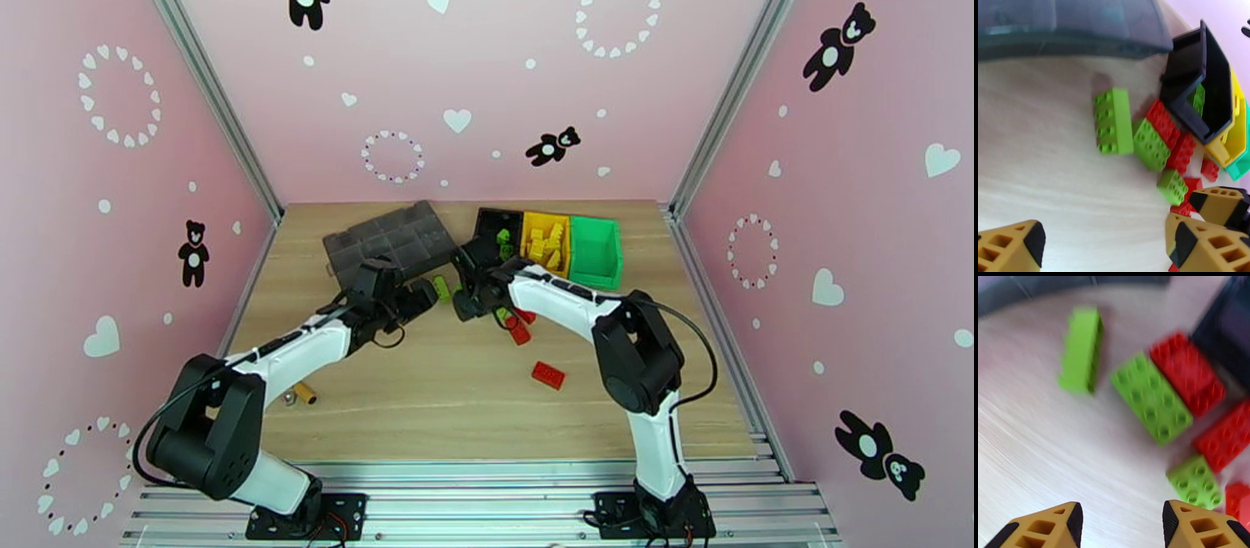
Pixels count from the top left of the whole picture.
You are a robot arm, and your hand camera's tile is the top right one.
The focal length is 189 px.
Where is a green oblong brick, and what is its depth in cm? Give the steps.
Position in the image: (1112, 121)
Endpoints: (1110, 89), (1116, 154)
Apparent span = √((1116 - 1110)² + (154 - 89)²) = 65 px
Physical span ≈ 6.3 cm
Distance from the camera = focal length × physical span / apparent span = 189 × 6.3 / 65 = 18.3 cm
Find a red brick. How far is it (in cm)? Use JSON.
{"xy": [1163, 121], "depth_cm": 23.5}
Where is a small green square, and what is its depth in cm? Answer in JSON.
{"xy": [1172, 186], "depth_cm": 23.9}
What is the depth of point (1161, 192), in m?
0.254
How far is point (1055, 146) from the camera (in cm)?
17.1
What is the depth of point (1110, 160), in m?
0.207
